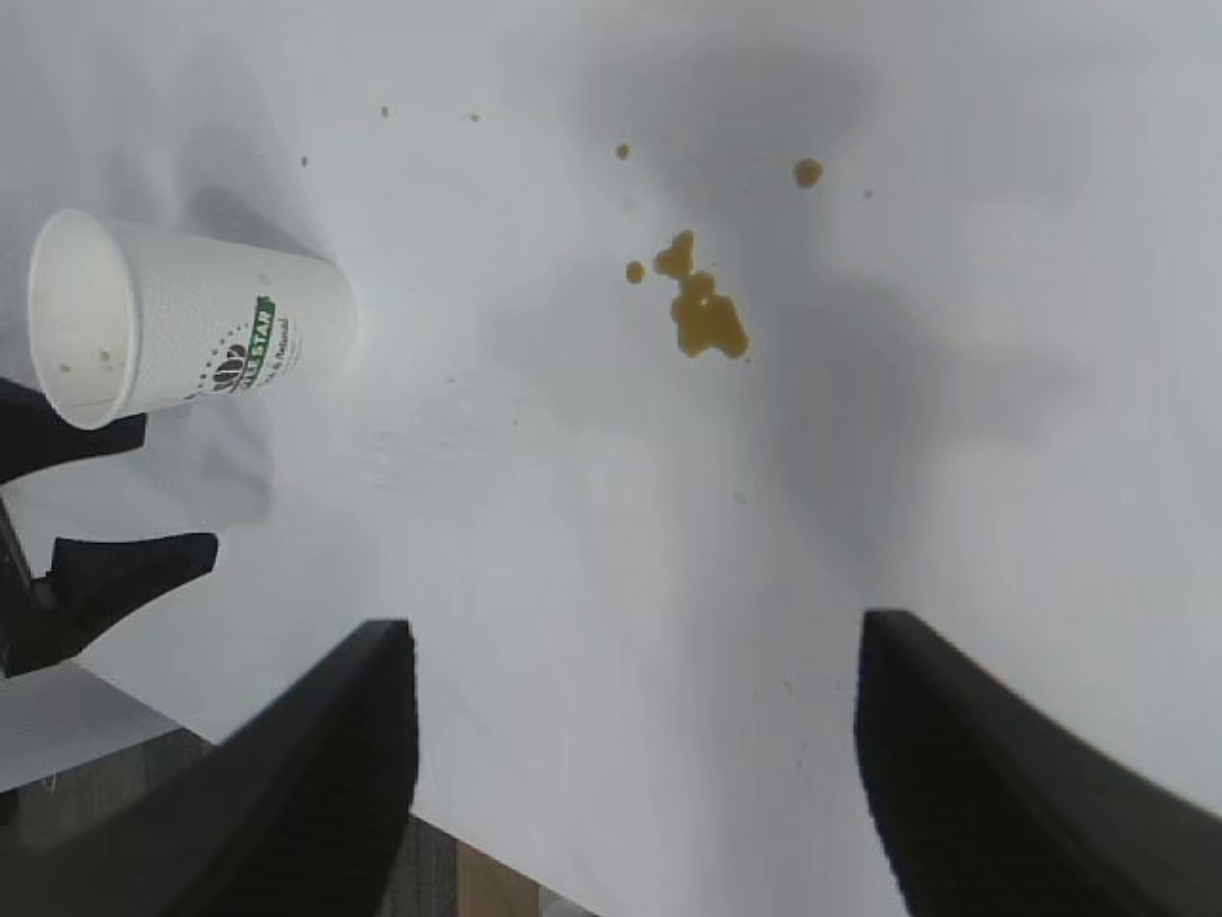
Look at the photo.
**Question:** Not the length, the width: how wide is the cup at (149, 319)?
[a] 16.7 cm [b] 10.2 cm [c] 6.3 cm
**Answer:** c

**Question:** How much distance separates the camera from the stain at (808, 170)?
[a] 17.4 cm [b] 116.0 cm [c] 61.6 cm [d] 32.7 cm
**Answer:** d

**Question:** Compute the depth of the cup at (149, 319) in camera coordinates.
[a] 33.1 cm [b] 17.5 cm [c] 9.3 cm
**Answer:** a

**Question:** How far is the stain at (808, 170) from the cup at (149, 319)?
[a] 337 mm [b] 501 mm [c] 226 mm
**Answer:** c

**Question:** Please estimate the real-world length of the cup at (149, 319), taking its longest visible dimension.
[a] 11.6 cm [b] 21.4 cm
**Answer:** a

